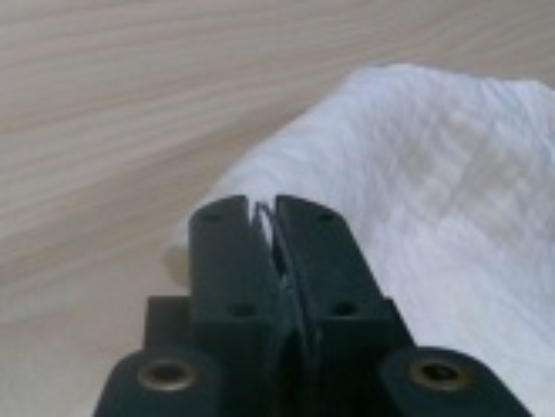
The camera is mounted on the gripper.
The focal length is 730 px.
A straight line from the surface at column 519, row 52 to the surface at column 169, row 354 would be 41.3 centimetres long.
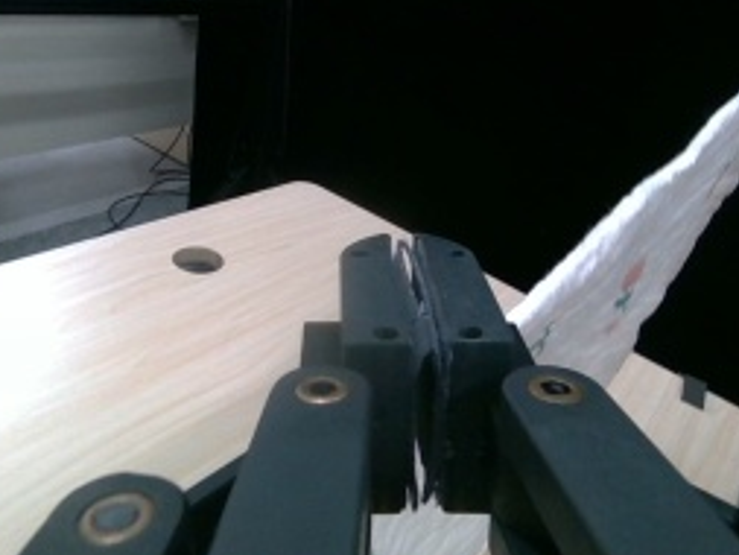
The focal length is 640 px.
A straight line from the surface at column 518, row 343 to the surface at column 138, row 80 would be 189.6 centimetres long.
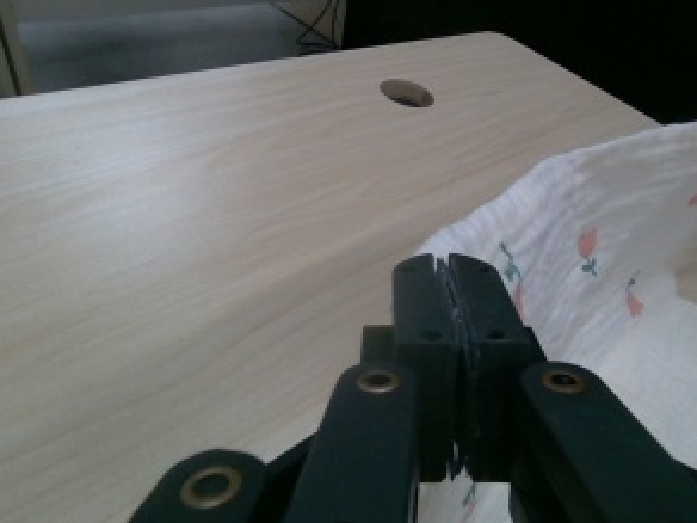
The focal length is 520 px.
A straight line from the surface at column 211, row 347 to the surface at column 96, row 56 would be 171.4 centimetres long.
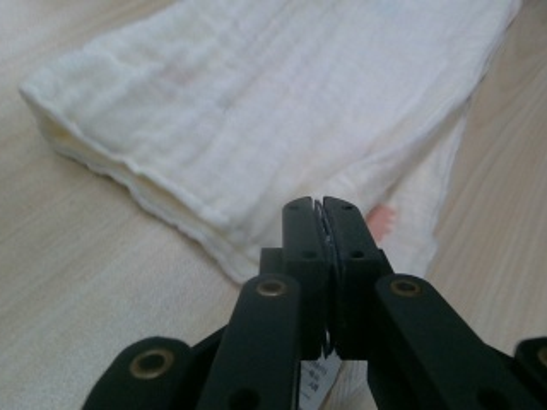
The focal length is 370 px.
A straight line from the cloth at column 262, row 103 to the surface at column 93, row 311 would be 9.4 centimetres long.
